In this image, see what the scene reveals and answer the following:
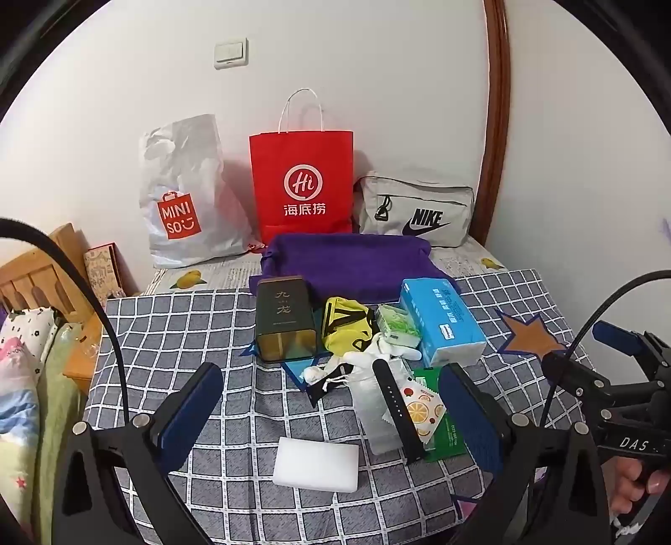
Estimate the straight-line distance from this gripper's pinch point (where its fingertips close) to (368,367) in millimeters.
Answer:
193

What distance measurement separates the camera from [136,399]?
26.3 centimetres

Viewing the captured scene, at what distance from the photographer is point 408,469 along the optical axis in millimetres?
230

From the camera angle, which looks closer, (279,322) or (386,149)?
(279,322)

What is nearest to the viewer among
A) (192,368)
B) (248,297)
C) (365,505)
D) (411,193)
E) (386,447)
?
(365,505)

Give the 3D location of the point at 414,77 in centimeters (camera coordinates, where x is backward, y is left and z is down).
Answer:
(-51.2, -23.9, -60.8)

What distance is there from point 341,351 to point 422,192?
469 millimetres

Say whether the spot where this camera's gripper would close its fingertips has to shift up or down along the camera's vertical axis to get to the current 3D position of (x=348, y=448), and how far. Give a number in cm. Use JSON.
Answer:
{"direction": "down", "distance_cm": 12.1}

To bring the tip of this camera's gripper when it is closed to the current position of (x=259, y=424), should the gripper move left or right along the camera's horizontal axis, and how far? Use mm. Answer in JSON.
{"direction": "left", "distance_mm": 82}

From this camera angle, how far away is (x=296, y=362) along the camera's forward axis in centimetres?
35.5

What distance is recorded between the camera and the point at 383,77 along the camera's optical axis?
0.510 meters

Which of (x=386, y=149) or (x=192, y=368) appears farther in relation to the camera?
(x=386, y=149)

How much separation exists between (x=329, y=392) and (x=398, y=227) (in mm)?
441

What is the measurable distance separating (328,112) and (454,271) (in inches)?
20.44

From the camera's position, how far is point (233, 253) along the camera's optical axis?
0.565 m

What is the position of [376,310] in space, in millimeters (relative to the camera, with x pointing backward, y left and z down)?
(-404, -73, 30)

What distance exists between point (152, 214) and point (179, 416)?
0.549 metres

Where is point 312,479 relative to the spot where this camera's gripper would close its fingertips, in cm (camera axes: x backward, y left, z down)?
(-6.5, 1.7, 14.2)

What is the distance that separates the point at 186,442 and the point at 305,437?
228 mm

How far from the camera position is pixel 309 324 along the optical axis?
0.330m

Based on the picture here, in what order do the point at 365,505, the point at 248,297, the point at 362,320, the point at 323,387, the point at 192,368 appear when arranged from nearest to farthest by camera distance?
the point at 365,505 → the point at 323,387 → the point at 192,368 → the point at 362,320 → the point at 248,297

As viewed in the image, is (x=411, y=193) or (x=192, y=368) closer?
(x=192, y=368)

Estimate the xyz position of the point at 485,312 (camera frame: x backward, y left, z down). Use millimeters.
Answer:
(-437, -301, 41)

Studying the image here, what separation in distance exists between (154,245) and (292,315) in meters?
0.414

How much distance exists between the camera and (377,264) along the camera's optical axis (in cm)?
55.6

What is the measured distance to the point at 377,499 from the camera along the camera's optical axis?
0.201 metres

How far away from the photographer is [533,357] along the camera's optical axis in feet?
1.068
